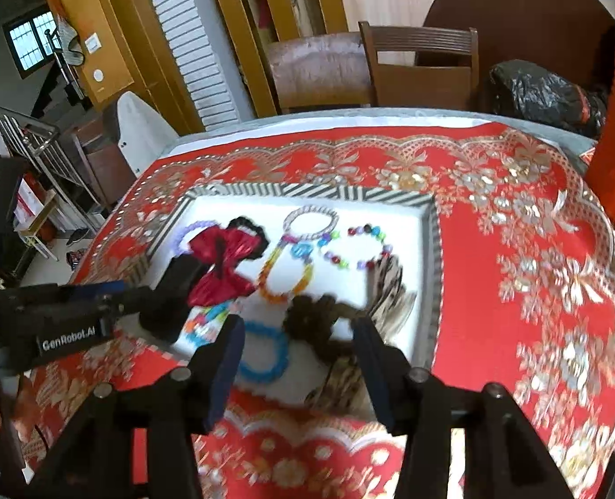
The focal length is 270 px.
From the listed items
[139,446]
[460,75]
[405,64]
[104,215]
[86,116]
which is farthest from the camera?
[86,116]

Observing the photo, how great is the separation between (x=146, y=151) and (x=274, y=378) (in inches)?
37.73

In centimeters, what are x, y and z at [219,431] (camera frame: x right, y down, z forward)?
(-7.6, 16.1, 19.1)

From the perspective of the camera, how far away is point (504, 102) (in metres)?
0.517

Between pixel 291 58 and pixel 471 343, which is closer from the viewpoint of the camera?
pixel 471 343

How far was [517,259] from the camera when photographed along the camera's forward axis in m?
0.238

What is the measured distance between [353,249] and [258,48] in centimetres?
95.3

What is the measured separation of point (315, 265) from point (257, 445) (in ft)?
0.610

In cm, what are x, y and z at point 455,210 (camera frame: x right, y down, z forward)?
(18.3, -4.8, 29.8)

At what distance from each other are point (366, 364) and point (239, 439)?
0.166 meters

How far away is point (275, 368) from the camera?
0.219m

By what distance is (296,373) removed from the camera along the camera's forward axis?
21.6 centimetres

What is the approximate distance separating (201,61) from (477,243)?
1139 millimetres

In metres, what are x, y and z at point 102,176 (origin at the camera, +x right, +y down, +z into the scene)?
(-0.893, -0.325, 0.913)

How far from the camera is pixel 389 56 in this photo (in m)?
0.685

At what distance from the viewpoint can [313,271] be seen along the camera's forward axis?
27.9cm

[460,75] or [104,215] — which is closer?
[460,75]

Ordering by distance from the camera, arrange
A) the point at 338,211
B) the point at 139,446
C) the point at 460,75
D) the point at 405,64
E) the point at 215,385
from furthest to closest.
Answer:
the point at 405,64 > the point at 460,75 > the point at 338,211 > the point at 139,446 > the point at 215,385

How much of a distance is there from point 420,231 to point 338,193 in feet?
0.342

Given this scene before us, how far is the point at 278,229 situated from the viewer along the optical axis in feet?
1.069

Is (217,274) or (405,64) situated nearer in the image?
(217,274)

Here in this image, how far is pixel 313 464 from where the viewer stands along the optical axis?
16.5 centimetres

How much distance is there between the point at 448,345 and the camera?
0.205 m
